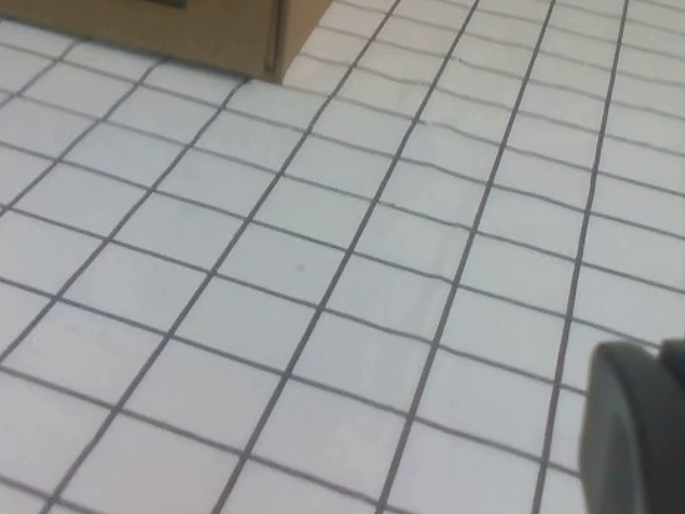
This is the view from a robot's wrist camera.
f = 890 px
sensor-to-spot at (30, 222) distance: 377 millimeters
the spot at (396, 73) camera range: 517 millimeters
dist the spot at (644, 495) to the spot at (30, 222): 329 millimeters
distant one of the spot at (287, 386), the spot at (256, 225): The spot at (256, 225)
